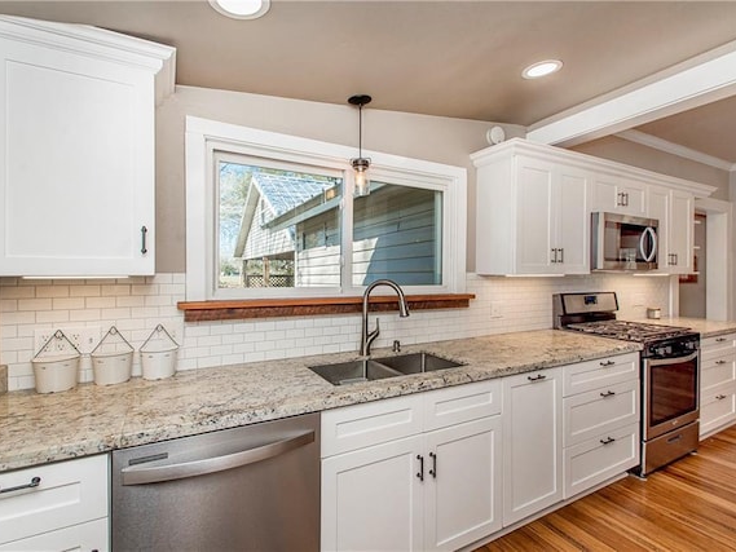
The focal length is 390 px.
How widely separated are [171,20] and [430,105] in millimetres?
1443

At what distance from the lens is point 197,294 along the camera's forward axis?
1.87 metres

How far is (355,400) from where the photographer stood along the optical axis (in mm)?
1507

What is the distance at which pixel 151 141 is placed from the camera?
1.48m

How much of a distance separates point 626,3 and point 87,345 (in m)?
2.57

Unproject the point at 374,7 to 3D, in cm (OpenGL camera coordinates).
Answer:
(2, 98, -142)

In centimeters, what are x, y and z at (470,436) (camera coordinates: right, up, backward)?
(47, -75, -181)

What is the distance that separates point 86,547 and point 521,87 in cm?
271

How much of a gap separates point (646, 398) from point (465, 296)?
1313 millimetres

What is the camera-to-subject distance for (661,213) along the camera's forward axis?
332cm

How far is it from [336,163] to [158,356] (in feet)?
4.52

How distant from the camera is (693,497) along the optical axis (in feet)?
7.65

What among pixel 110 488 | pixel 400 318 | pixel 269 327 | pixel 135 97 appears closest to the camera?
pixel 110 488

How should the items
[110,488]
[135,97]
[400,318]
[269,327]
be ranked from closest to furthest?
[110,488], [135,97], [269,327], [400,318]

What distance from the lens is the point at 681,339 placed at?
2.67 m

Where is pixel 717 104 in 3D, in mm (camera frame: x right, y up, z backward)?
(2529, 1246, -2838)

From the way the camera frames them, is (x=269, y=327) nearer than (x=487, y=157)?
Yes

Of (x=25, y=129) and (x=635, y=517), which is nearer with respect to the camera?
(x=25, y=129)

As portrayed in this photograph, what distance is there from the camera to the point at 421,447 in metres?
1.67

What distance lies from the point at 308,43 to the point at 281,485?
1730 millimetres

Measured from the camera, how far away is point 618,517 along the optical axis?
7.02 feet

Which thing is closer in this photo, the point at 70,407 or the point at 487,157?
the point at 70,407

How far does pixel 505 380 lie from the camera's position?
6.31 feet
